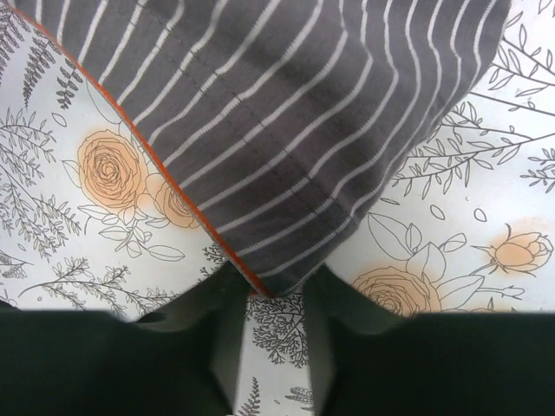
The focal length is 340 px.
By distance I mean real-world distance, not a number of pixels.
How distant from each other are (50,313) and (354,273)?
13.0 cm

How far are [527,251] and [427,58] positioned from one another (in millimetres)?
89

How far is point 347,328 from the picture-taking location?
0.205 feet

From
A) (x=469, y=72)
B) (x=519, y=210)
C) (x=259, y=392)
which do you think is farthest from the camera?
(x=259, y=392)

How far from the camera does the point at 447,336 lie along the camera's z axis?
33 millimetres

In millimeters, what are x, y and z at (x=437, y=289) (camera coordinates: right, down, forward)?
(67, 33, 143)

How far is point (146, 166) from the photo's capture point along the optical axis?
16.2 centimetres

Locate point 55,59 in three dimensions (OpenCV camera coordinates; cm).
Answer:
(-10.4, -7.2, 15.8)

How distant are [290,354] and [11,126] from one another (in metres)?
0.186

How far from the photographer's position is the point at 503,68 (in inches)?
4.57

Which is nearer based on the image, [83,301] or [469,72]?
[469,72]

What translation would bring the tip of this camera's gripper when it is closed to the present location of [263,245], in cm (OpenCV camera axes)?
(-0.2, -1.2, -7.6)

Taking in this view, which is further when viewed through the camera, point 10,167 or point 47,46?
point 10,167

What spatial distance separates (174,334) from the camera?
0.046 meters

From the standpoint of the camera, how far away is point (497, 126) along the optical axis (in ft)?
0.398

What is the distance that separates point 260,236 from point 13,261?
20.4cm

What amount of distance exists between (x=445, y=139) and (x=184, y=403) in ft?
0.394

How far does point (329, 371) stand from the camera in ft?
0.233

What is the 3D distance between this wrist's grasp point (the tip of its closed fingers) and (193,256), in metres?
0.045

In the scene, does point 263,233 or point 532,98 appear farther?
point 532,98

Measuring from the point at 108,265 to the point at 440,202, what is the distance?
0.167 metres

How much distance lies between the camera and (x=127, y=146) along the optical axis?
0.161 meters

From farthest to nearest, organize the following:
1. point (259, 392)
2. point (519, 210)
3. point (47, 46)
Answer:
point (259, 392) → point (47, 46) → point (519, 210)

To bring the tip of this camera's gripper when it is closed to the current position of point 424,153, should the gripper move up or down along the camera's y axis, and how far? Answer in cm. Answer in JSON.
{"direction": "up", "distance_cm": 4.1}

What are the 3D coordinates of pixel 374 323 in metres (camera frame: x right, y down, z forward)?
(0.020, 0.023, 0.069)

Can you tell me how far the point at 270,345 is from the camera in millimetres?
172

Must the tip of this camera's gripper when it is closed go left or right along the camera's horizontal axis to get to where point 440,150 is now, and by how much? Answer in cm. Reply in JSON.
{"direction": "right", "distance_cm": 6.3}
